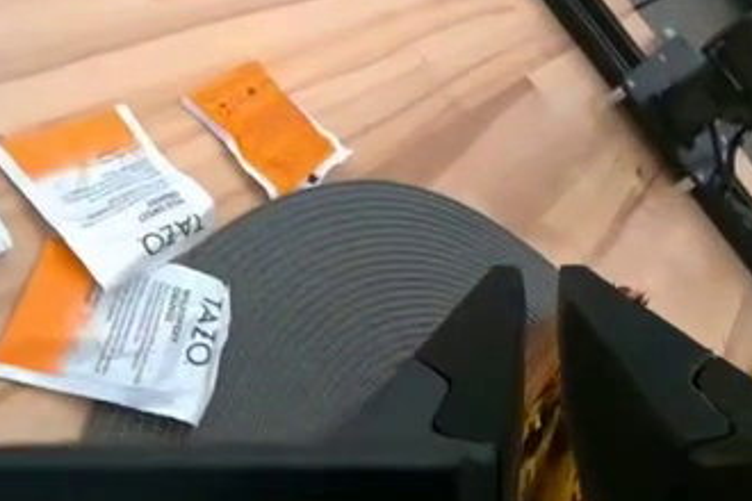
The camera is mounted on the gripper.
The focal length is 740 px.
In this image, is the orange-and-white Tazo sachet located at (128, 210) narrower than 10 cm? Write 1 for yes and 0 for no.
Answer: 1
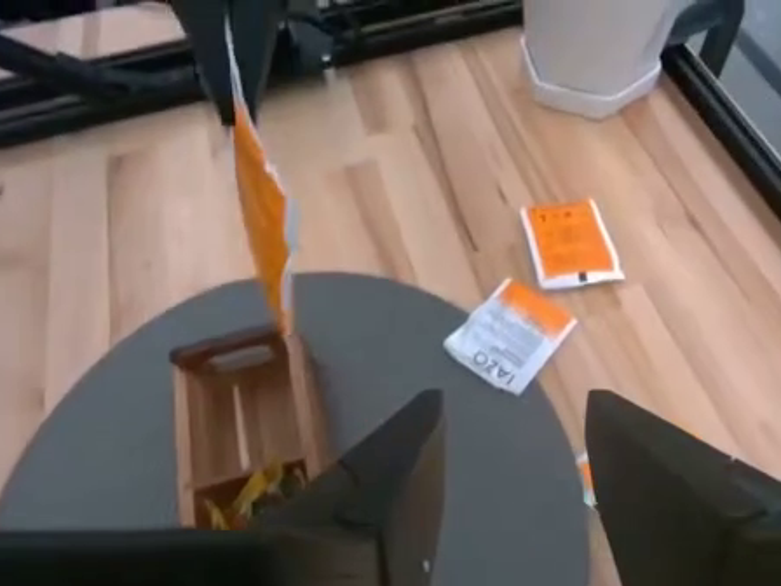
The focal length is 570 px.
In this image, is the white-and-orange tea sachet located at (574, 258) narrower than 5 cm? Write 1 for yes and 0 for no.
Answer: 0
